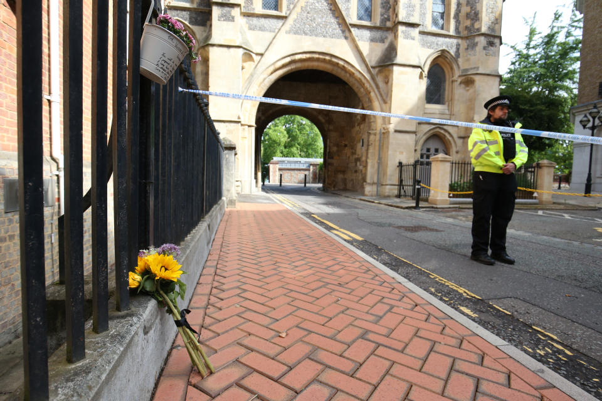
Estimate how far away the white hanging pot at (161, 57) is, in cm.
166.3
